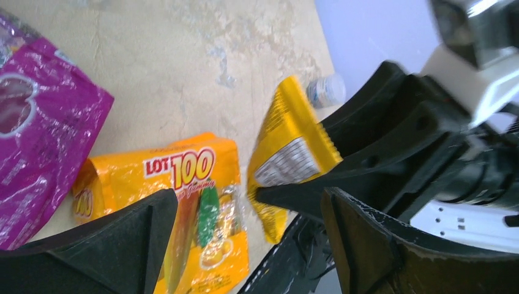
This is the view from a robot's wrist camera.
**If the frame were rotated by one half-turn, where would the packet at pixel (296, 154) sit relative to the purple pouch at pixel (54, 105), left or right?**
Left

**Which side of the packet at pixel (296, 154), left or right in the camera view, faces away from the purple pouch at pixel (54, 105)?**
Right

